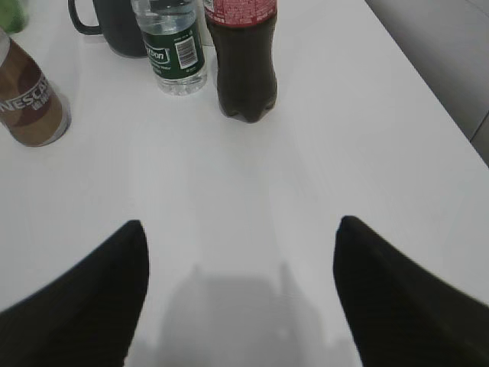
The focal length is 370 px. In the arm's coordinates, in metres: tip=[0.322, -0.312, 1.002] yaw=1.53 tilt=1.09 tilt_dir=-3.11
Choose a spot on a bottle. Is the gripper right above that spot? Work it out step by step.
Bottle: pixel (30, 95)
Spot straight below the gripper: (270, 353)
Error right in the image ≈ -0.187 m
Error up in the image ≈ 0.197 m
Image right, in the arm's axes = (cos(yaw), sin(yaw)) = (cos(1.53), sin(1.53)) = (0.041, 0.999)
Image up, in the arm's axes = (-sin(yaw), cos(yaw)) = (-0.999, 0.041)
Move = error right × image right + error up × image up = -0.187 × (0.041, 0.999) + 0.197 × (-0.999, 0.041) = (-0.204, -0.179) m
Goal = tip + move = (0.322, -0.312) + (-0.204, -0.179) = (0.118, -0.491) m
Length of the move = √((-0.204)² + (-0.179)²) = 0.271 m
Lined up (within 0.02 m)? 0.271 ≥ 0.02, so no
